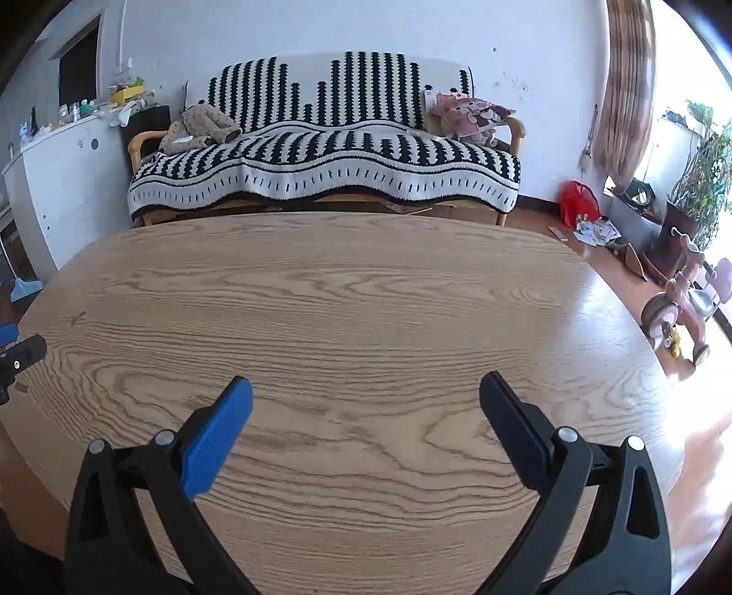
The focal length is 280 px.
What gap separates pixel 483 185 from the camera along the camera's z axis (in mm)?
921

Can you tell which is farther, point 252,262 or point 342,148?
point 342,148

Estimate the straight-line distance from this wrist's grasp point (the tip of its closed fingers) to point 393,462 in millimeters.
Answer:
100

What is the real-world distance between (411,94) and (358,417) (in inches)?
58.85

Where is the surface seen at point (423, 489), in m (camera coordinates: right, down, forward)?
(0.041, 0.135, 0.166)

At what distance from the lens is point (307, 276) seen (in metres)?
0.343

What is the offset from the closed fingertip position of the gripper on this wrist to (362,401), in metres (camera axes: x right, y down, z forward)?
(-0.005, 0.046, 0.092)

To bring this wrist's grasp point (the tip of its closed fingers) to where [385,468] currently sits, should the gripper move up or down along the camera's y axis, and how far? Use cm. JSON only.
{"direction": "down", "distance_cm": 8.6}

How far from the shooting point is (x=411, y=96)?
3.763 feet

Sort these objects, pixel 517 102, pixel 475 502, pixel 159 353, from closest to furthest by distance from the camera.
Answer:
pixel 475 502, pixel 159 353, pixel 517 102

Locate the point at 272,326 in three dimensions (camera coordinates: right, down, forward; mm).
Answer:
(-98, 27, 279)

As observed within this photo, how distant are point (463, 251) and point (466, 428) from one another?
0.277m

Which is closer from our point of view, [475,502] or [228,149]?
[475,502]

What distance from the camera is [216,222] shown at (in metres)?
0.462

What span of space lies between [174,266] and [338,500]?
0.390m

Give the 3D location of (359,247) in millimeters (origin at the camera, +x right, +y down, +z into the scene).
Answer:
(-10, -75, 396)

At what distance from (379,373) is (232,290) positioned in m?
0.208

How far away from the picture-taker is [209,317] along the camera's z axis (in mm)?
283

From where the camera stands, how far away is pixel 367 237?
0.419 m

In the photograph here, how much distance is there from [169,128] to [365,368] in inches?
61.27

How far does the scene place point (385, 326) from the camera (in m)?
0.286

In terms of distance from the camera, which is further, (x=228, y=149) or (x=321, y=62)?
(x=321, y=62)

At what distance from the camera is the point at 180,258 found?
37.1cm

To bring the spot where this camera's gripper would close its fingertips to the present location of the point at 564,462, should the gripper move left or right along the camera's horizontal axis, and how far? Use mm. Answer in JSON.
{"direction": "right", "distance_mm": 51}

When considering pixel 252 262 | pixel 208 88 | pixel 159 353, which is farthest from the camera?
pixel 208 88

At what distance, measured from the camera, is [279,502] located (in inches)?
6.03

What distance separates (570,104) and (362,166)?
5.857 feet
